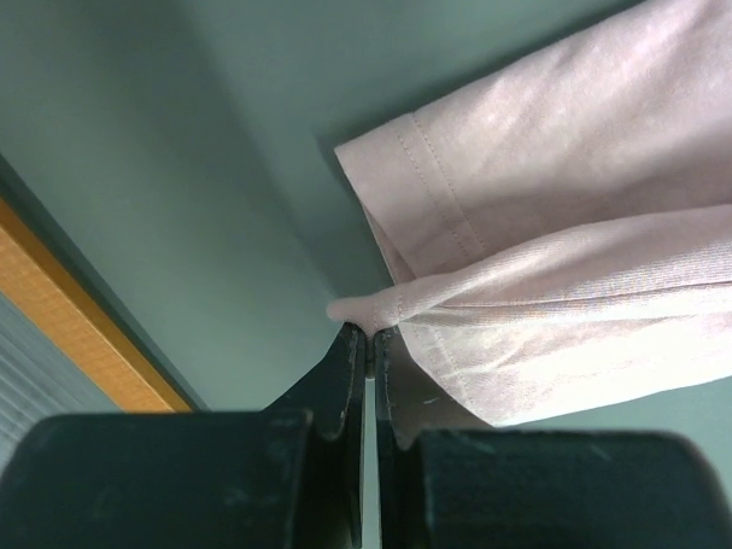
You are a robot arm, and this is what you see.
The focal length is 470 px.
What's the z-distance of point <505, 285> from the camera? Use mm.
158 mm.

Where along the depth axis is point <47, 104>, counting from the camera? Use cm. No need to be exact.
15 cm.

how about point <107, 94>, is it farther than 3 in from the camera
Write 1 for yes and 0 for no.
1

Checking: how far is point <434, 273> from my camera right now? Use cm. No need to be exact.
17 cm.

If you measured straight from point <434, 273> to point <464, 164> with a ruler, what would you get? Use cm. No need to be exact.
4 cm.

